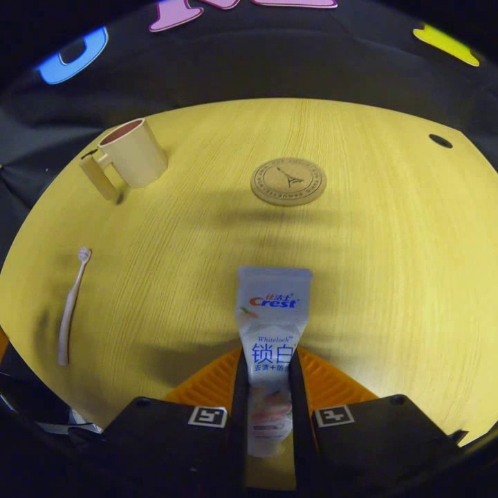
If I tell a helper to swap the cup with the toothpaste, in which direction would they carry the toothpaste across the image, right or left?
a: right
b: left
b
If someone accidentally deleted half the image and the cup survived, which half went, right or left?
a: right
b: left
a
